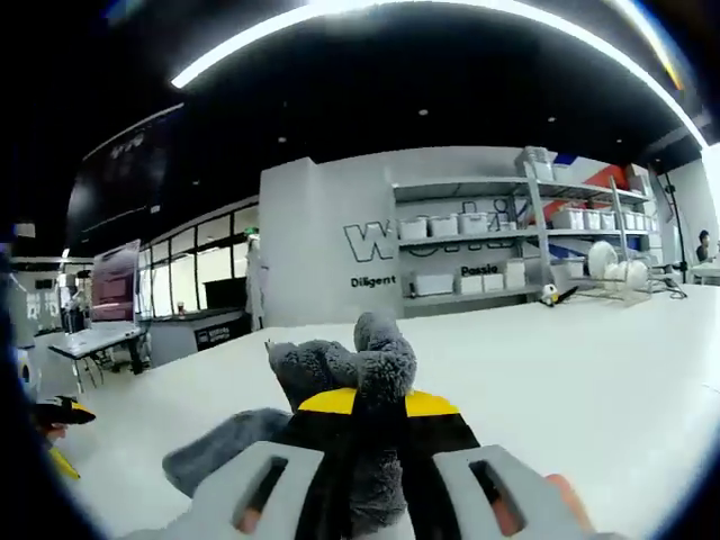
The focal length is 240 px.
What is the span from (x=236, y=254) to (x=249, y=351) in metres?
3.506

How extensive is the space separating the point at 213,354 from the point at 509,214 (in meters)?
3.173

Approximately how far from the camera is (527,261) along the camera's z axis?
7.722 feet

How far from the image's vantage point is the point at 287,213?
2.764 meters

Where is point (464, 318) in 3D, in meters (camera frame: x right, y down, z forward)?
(0.378, 0.159, 0.919)

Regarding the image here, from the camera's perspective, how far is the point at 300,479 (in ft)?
0.162

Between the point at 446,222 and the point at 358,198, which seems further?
the point at 358,198

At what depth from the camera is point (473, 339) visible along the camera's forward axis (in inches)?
24.76

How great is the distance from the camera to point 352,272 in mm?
2828

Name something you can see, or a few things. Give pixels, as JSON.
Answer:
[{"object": "towel", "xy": [338, 371]}]

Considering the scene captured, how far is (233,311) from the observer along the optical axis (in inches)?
94.76

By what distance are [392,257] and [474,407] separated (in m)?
2.533

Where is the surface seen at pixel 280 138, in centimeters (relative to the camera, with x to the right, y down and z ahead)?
(-106.0, -164.5, 227.8)

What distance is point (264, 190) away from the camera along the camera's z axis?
2776 mm

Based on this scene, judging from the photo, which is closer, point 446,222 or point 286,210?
point 446,222

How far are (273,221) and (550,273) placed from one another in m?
3.194

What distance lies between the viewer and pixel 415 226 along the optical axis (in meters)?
2.281

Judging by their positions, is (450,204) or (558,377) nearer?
(558,377)
